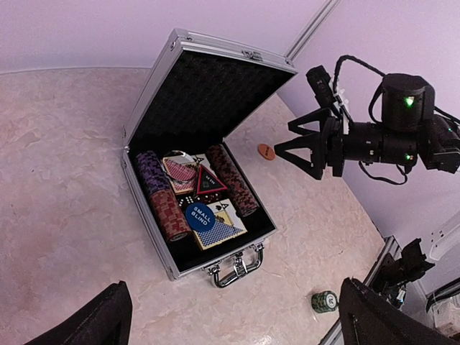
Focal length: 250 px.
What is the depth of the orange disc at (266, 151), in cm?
60.7
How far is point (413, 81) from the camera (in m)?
0.239
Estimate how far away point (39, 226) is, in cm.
26.0
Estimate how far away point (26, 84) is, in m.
0.357
